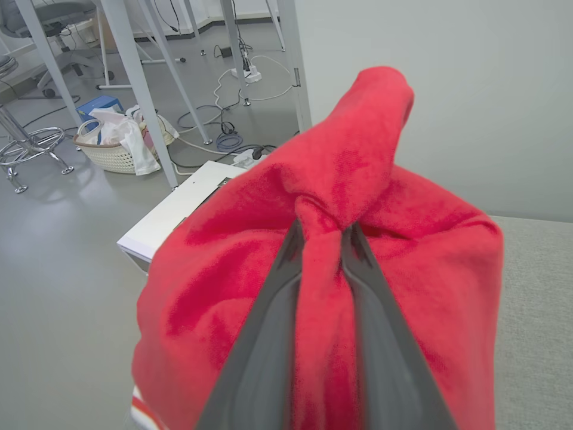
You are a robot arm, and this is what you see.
The camera is separated from the spot at (x=82, y=220) by 109.0 centimeters.
Between the spot at (x=200, y=71) and the spot at (x=176, y=169), the nearer to the camera turns out to be the spot at (x=176, y=169).
Along the camera's viewing axis, the spot at (x=97, y=222) is 106.9 centimeters out.
From the viewpoint of this photo, the spot at (x=252, y=48) is 213.9 centimeters away.
Of the two, the spot at (x=520, y=242) and the spot at (x=551, y=404), the farther is the spot at (x=520, y=242).
In the real scene, the spot at (x=97, y=222) and the spot at (x=200, y=71) are separated by 129.6 centimeters, point to point.
The distance of the spot at (x=252, y=48) from the spot at (x=176, y=169) is about 144.1 centimeters.
Going straight from the spot at (x=551, y=404) to the spot at (x=520, y=242) covers 16.6 centimeters.
